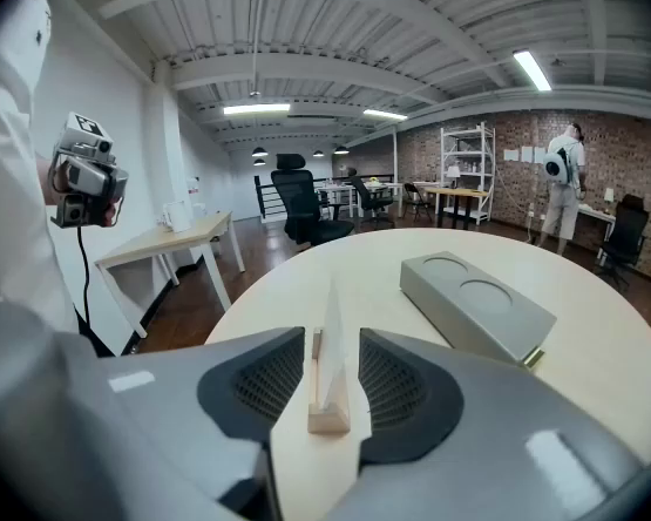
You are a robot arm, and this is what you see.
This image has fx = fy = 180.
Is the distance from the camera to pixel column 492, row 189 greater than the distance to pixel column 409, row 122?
No.
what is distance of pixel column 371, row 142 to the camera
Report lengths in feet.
About 17.8 ft from the camera.
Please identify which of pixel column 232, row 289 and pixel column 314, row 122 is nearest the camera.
That's pixel column 232, row 289.
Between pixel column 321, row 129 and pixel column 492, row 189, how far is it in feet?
Estimated: 17.0 ft.
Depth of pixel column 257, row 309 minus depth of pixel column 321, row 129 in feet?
Approximately -15.2 ft.
